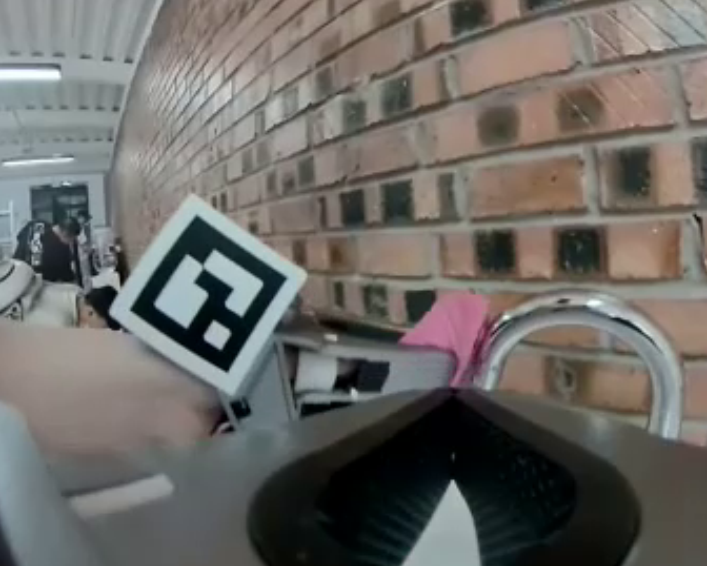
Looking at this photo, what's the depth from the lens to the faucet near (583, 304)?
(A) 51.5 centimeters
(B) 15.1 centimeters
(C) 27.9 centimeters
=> (B) 15.1 centimeters
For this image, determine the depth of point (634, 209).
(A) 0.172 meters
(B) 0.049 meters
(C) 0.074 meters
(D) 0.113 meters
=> (A) 0.172 meters
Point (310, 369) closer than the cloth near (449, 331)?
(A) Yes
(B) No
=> (A) Yes
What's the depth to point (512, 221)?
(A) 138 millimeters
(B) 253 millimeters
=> (B) 253 millimeters
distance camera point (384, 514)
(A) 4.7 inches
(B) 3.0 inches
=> (B) 3.0 inches
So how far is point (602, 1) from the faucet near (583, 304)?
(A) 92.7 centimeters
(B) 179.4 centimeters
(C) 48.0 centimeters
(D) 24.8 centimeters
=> (D) 24.8 centimeters
